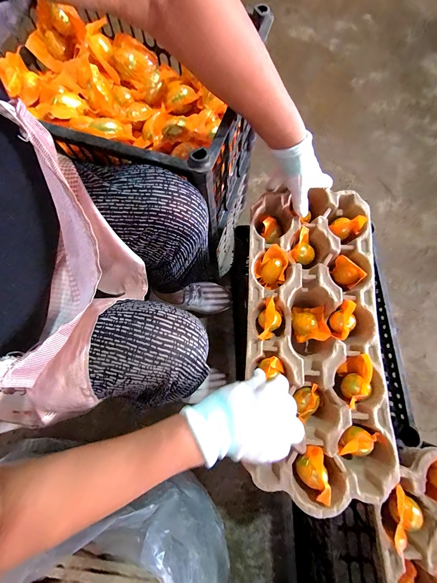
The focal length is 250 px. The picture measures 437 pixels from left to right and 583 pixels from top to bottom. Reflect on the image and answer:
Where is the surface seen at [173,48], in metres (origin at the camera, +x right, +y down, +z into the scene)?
(-0.047, -0.256, 0.262)

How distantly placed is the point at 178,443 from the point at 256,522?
1.874 feet

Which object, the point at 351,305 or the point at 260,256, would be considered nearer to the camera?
the point at 351,305

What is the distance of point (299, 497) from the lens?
1.139 ft

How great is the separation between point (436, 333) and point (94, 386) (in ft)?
2.96

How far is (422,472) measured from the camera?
13.84 inches

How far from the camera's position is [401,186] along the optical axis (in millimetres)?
848

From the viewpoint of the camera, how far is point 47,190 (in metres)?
0.23

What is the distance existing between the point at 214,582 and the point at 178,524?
9.5cm

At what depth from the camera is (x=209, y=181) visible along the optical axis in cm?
33.9

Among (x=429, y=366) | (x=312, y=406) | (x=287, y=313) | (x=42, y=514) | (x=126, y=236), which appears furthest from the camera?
(x=429, y=366)

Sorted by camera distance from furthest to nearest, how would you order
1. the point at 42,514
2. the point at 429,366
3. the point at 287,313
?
the point at 429,366, the point at 287,313, the point at 42,514

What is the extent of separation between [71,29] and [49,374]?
1.985ft

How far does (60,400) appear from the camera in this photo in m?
0.28

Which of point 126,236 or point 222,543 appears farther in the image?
point 222,543

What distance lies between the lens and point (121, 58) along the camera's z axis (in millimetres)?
456

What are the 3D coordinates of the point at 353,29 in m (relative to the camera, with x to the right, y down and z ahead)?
(0.601, -1.171, 1.108)

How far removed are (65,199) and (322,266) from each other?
38.4cm

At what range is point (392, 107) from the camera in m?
1.00

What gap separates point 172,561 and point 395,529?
0.32m

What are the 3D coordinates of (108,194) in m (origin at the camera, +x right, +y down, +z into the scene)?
(-0.139, -0.122, 0.312)

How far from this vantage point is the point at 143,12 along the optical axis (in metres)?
0.23

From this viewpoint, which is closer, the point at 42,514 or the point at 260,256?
the point at 42,514
